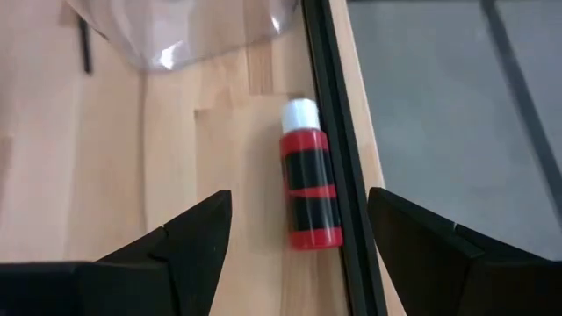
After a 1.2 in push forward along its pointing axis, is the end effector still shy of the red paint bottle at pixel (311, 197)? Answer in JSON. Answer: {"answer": true}
